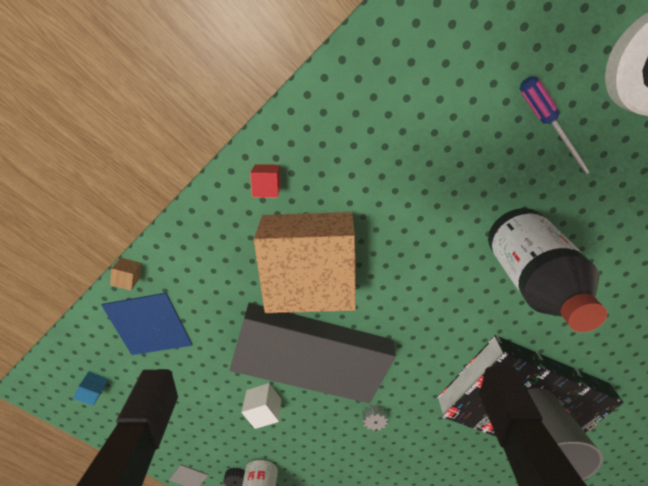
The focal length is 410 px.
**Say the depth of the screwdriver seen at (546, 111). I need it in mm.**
375

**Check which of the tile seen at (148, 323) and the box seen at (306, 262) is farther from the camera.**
tile

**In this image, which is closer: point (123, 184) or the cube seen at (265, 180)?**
cube seen at (265, 180)

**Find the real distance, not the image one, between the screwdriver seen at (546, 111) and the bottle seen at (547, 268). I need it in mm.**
145

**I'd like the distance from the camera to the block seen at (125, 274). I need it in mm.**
465

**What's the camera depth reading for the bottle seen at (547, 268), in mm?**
357

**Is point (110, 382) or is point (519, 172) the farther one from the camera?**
point (110, 382)

